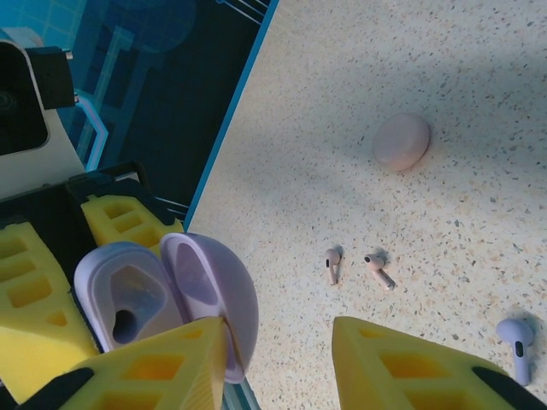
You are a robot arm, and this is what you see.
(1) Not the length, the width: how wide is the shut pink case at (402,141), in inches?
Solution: Maybe 1.9 in.
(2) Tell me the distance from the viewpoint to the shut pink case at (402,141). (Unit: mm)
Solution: 265 mm or so.
